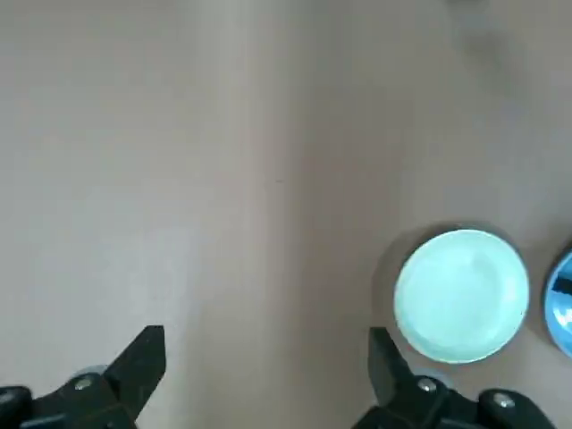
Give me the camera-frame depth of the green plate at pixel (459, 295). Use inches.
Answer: It's roughly 20.1 in from the lens.
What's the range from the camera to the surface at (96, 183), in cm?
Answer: 47.5 cm or so.
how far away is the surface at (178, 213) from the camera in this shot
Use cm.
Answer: Somewhere near 48.4 cm.
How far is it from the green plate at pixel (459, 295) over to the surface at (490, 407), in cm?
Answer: I get 47.3 cm.
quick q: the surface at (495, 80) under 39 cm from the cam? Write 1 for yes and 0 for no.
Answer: 0
